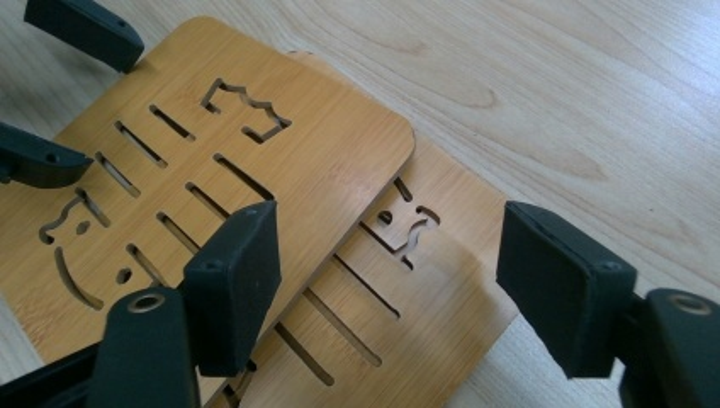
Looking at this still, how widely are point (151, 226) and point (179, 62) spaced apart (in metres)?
0.079

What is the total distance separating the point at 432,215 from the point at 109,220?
123mm

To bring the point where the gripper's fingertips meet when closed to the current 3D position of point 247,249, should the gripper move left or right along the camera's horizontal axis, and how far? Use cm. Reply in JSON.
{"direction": "left", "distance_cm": 3.0}

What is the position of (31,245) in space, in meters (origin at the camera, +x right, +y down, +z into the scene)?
(-0.127, 0.016, 0.142)

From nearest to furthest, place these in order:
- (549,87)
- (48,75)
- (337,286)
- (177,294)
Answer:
(177,294) → (337,286) → (549,87) → (48,75)

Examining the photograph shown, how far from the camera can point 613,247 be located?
0.430 feet

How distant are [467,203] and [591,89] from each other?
0.078 metres

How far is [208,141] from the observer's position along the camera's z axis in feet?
0.492

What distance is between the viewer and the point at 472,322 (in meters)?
0.120

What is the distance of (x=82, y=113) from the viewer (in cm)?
16.4

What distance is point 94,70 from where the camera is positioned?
180mm

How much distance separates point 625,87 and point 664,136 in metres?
0.025

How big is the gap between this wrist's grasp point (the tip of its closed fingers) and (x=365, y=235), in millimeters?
22

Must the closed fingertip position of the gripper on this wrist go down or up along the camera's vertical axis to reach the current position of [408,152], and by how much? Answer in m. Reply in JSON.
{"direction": "up", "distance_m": 0.025}

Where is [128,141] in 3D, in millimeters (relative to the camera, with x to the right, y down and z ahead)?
(-98, -26, 156)

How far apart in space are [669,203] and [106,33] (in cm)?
23.4

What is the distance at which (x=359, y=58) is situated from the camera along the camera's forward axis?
6.64 inches

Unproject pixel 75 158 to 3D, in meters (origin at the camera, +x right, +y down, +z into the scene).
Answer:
(-0.100, -0.016, 0.130)

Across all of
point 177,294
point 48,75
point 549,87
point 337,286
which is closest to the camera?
point 177,294

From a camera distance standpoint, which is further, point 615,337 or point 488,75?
point 488,75

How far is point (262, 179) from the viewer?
0.131 meters

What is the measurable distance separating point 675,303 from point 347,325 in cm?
8.7

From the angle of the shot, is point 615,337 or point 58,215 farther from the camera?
point 58,215

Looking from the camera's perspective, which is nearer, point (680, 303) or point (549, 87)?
point (680, 303)

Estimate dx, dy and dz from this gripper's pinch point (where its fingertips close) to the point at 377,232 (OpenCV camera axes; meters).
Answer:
(-0.002, 0.004, 0.019)

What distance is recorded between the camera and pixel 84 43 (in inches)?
6.23

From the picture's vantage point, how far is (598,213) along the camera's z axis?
136 millimetres
